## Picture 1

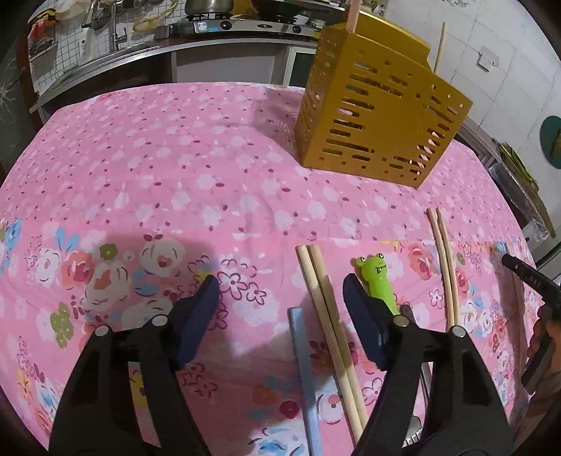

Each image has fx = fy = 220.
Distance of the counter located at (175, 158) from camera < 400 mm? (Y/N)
Y
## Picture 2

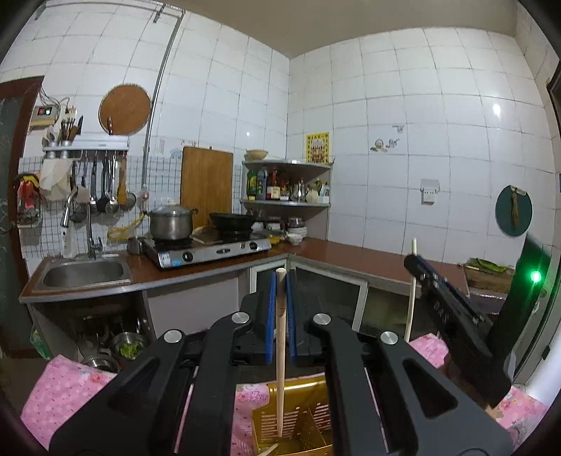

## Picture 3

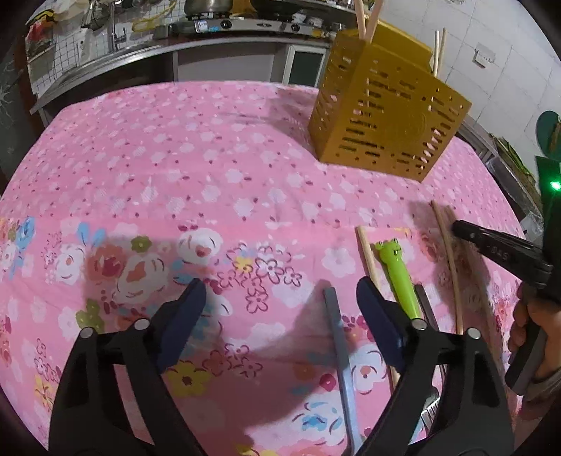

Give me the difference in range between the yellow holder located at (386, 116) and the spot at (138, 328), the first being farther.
~104 mm
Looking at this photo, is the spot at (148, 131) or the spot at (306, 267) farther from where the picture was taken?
the spot at (148, 131)
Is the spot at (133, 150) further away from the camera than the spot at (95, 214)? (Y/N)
Y
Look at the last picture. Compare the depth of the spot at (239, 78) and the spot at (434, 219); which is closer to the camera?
the spot at (434, 219)
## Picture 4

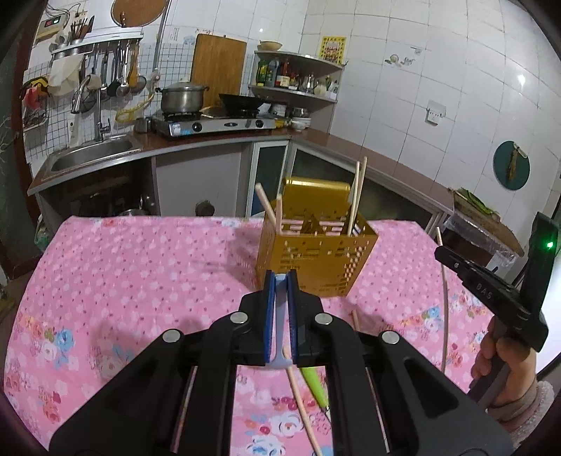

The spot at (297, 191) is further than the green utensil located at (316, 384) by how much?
~95 mm
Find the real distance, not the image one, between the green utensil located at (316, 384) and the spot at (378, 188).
~1108 mm
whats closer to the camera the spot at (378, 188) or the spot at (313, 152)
the spot at (378, 188)
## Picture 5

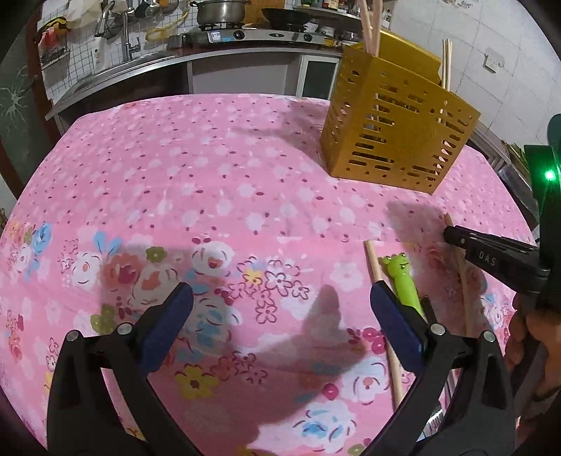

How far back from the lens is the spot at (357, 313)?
~135 mm
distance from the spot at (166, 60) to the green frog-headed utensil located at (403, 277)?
~944 mm
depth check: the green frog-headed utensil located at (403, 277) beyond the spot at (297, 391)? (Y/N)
Y
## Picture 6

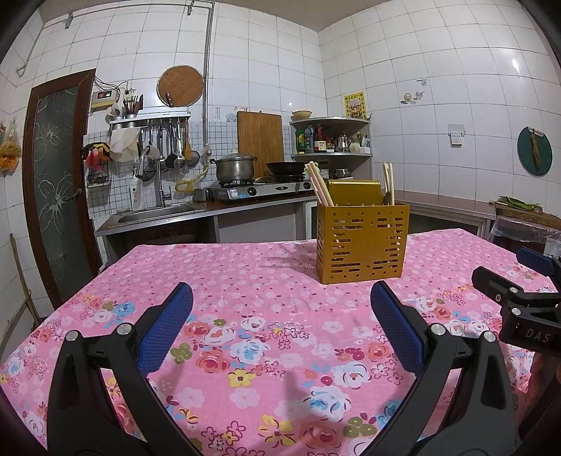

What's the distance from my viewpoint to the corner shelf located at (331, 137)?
~1890 mm
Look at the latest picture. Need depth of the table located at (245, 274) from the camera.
~386 mm
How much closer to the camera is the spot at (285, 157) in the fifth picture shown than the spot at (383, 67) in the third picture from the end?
1004 mm
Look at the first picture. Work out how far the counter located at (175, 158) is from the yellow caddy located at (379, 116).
~182 mm
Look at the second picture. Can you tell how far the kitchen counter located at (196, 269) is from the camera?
~961 mm
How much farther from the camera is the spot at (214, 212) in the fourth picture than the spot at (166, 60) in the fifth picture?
775 mm
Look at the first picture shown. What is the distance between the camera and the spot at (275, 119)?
~238 mm
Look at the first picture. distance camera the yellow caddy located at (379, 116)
~153 mm
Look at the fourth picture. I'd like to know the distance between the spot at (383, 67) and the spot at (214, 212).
~1679 mm
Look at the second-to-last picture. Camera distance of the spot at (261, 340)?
~118 mm
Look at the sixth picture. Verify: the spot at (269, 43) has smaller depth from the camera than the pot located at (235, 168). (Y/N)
N
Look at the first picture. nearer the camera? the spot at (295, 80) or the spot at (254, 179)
the spot at (254, 179)
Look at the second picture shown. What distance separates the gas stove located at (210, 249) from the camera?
~1058 mm
